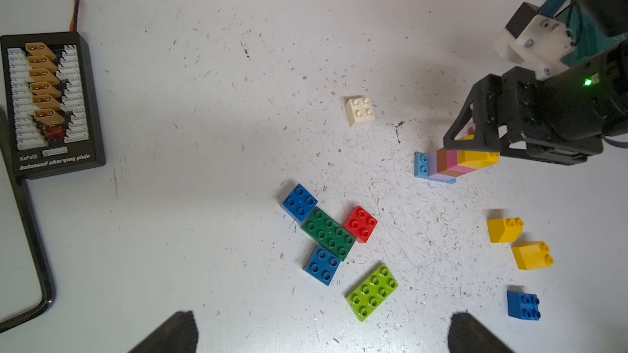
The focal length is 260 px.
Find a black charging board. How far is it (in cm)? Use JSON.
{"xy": [60, 149], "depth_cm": 26.3}
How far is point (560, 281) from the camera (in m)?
0.401
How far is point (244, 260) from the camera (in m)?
0.298
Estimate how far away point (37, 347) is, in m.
0.239
